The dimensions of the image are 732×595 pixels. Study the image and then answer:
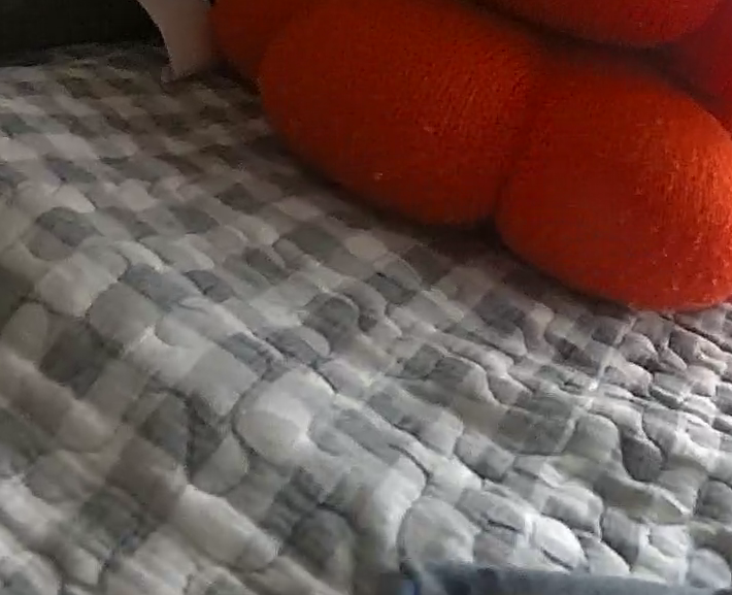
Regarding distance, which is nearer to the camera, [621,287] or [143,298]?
[143,298]

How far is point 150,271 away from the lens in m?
0.207

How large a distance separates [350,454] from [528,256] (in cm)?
16.8

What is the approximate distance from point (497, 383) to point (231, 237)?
0.345ft

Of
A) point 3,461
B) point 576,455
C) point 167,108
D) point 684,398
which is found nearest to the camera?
point 3,461

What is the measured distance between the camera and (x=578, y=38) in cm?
32.4

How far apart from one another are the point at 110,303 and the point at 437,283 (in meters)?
0.137

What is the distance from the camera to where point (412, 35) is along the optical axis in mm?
311

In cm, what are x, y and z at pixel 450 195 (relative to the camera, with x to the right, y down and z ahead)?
(3.3, -4.2, 31.1)

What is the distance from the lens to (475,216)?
1.044ft

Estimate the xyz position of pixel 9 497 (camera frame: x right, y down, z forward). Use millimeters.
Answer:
(-80, 42, 155)

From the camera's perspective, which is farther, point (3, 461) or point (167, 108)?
point (167, 108)

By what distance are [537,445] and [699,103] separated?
0.201 metres

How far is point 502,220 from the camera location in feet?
1.034

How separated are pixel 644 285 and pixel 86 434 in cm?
23.3

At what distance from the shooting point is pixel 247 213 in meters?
0.287

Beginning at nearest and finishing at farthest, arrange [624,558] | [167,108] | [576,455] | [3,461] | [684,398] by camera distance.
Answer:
1. [3,461]
2. [624,558]
3. [576,455]
4. [684,398]
5. [167,108]

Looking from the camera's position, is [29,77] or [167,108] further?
[167,108]

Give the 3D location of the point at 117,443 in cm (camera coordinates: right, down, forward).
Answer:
(-5.8, 3.2, 16.9)

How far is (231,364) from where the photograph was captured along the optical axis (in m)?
0.189

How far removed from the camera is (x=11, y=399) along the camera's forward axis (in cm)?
17.6

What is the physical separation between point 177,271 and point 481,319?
11.5cm

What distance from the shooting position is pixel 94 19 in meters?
0.376
